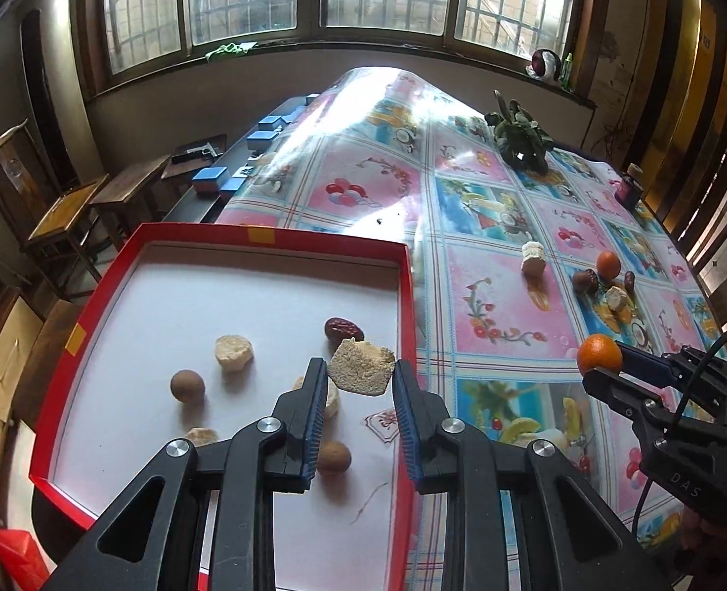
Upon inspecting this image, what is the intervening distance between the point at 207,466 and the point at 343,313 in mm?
174

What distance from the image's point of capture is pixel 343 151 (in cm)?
35.6

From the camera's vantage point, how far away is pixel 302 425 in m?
0.082

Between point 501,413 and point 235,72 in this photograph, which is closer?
point 501,413

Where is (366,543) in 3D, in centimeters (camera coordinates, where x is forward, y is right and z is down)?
(13.4, 0.3, 14.4)

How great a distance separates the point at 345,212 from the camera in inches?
12.71

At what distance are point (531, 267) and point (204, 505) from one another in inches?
12.39

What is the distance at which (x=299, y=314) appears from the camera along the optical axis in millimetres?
229

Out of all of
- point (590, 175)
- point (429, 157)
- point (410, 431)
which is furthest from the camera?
point (590, 175)

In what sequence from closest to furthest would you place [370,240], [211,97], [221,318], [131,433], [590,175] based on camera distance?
[131,433] < [221,318] < [370,240] < [590,175] < [211,97]

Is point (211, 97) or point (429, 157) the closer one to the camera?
point (429, 157)

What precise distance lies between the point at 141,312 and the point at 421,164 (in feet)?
1.271

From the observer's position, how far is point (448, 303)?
0.836ft

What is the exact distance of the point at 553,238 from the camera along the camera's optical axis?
329 millimetres

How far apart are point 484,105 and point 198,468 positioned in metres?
1.485

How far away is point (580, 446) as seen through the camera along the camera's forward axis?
0.561 ft

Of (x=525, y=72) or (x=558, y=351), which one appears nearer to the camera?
(x=558, y=351)

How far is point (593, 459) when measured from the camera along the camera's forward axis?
163 mm

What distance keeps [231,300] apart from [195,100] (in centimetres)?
145.2

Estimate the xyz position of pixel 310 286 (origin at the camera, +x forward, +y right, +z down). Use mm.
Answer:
(247, -44, -7)

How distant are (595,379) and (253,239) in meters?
0.281

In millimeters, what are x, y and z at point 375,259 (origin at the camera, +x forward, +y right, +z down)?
(262, 11, -31)

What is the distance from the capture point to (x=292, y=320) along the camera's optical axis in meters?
0.224
